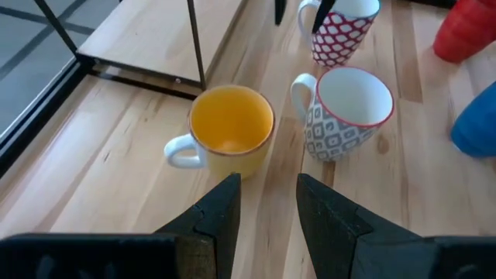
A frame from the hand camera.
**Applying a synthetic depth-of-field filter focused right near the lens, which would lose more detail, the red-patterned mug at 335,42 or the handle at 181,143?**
the red-patterned mug

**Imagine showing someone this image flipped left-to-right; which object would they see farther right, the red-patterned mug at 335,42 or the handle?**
the handle

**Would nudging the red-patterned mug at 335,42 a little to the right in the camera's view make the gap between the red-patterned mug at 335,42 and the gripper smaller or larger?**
larger

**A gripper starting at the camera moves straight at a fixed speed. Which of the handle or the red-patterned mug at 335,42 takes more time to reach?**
the red-patterned mug

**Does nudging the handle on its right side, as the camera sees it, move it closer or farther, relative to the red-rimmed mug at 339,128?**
farther

